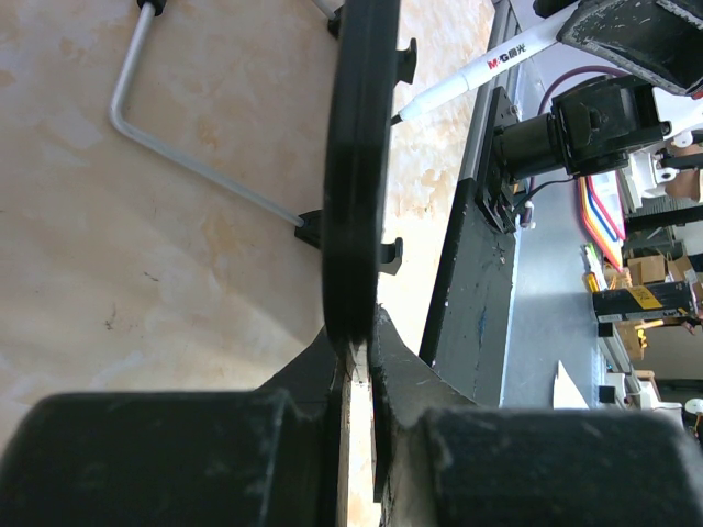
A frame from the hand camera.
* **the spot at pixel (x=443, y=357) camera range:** 0.332 m
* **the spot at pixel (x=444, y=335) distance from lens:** 0.339 m
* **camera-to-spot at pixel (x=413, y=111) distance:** 0.178 m
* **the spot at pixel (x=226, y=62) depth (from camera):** 0.213 m
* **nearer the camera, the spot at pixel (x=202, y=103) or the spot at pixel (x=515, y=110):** The spot at pixel (x=202, y=103)
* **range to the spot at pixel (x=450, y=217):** 0.407 m
